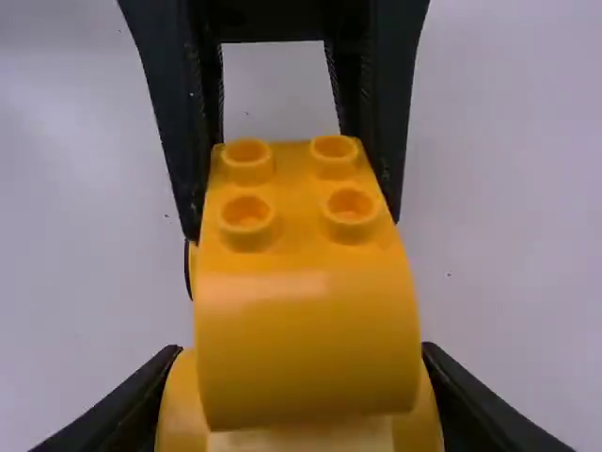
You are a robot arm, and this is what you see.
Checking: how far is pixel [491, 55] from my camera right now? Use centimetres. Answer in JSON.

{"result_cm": 22.7}

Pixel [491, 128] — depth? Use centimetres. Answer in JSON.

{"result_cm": 17.9}

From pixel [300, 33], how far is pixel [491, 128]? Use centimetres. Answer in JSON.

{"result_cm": 11.0}

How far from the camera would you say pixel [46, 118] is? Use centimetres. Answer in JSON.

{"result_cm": 19.2}

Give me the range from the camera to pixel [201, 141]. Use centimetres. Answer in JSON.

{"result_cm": 6.8}

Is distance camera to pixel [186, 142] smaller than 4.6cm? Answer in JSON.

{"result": false}

